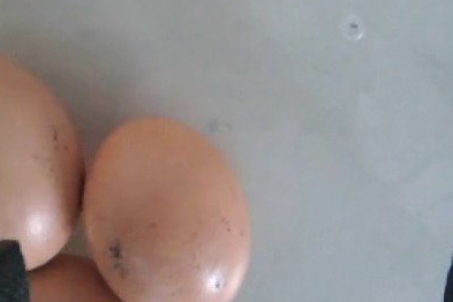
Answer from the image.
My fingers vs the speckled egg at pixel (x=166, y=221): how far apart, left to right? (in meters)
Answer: 0.017 m left
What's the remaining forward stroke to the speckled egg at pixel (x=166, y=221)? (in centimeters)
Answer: 1.5 cm
